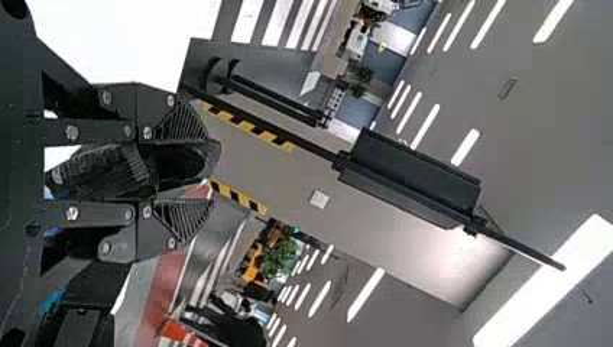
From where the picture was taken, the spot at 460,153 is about 412 cm away.
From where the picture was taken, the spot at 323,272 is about 865 cm away.
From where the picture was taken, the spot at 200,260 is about 467 cm away.
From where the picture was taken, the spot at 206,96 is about 167 cm away.
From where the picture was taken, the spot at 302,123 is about 258 cm away.
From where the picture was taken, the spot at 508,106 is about 350 cm away.
